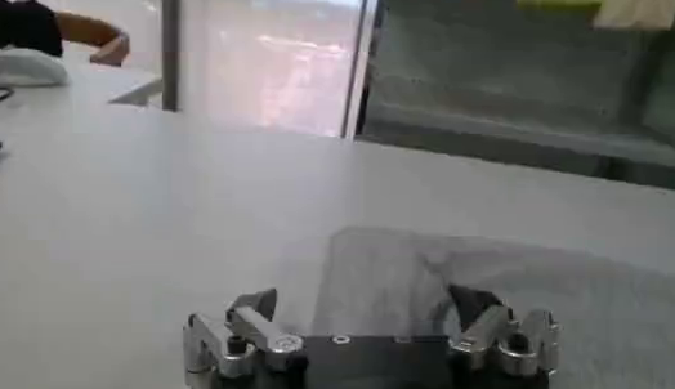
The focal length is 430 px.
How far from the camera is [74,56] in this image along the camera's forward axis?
1.58 meters

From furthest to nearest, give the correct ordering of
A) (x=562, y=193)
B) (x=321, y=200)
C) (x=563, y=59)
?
(x=563, y=59) > (x=562, y=193) > (x=321, y=200)

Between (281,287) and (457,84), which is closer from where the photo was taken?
(281,287)

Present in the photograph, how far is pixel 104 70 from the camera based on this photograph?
0.68 meters

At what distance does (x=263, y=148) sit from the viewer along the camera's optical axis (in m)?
0.47

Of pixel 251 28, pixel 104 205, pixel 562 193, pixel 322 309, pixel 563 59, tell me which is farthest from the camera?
pixel 251 28

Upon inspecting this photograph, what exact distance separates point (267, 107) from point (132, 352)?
1.58 m

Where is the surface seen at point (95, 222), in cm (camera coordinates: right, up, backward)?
(-16.5, -1.9, -28.9)

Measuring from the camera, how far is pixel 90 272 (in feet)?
0.79

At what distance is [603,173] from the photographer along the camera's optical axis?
1.50 meters

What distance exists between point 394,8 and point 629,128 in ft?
2.71

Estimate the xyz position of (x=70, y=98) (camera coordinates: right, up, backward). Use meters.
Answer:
(-0.333, 0.120, -0.527)

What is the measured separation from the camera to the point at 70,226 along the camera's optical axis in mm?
279

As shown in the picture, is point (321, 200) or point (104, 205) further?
point (321, 200)

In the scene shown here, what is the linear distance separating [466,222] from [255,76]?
143.8 centimetres

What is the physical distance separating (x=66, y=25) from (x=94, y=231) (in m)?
1.55

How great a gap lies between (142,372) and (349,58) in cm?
155.3

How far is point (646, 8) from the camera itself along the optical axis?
98.0cm

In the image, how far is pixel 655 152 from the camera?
1127 mm

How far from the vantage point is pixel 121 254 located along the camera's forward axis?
0.856 ft

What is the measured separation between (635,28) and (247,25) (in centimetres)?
122.5

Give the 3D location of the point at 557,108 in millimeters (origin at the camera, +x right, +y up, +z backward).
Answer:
(725, 283, -1393)

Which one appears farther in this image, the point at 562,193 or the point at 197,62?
the point at 197,62
